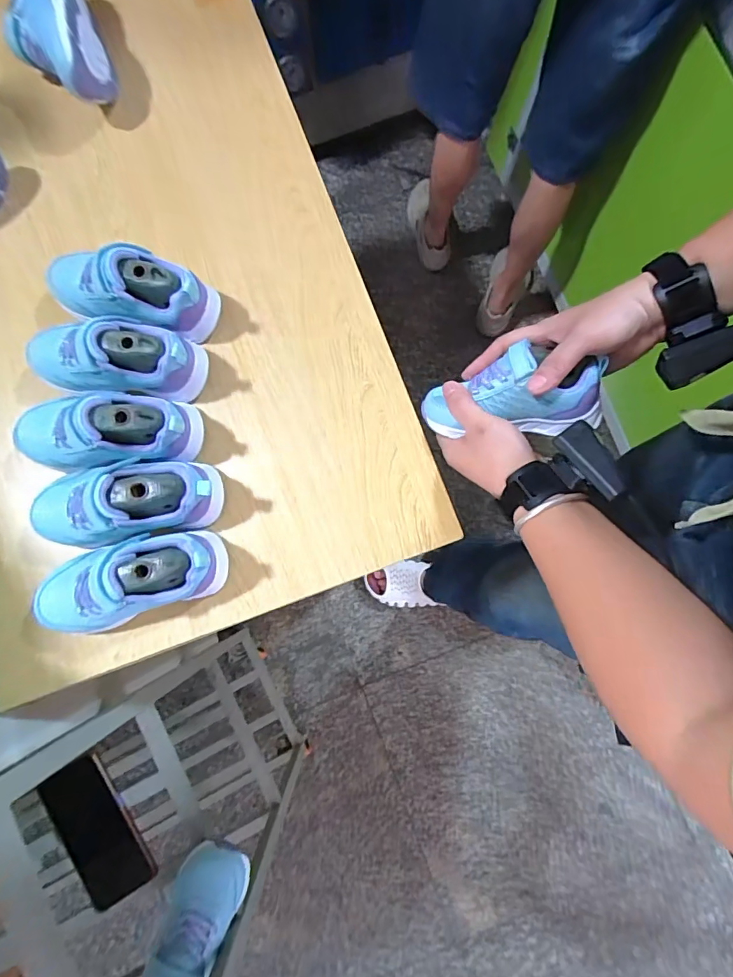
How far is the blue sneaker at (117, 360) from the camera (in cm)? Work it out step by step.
Opposite edges: (27, 349), (209, 366)
True size parallel to the image plane ≈ 16.9 cm
Size in the image = √((209 - 27)² + (366 - 349)²) = 183 px
Focal length ≈ 460 px
Depth = focal length × true size / size in the image = 460 × 16.9 / 183 = 42.5 cm
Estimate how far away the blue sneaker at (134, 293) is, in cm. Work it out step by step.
Opposite edges: (49, 266), (221, 307)
True size parallel to the image plane ≈ 16.6 cm
Size in the image = √((221 - 49)² + (307 - 266)²) = 177 px
Depth = focal length × true size / size in the image = 460 × 16.6 / 177 = 43.1 cm
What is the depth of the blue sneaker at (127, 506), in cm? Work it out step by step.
Opposite edges: (30, 521), (223, 485)
True size parallel to the image plane ≈ 17.3 cm
Size in the image = √((223 - 30)² + (521 - 485)²) = 196 px
Depth = focal length × true size / size in the image = 460 × 17.3 / 196 = 40.6 cm
